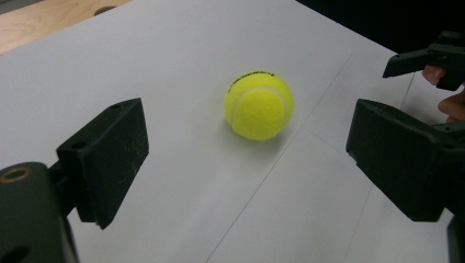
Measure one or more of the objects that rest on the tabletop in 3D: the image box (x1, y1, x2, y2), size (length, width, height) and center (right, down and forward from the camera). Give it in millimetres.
- yellow tennis ball: [224, 71, 294, 140]; [60, 46, 65]; [21, -16, 226] mm

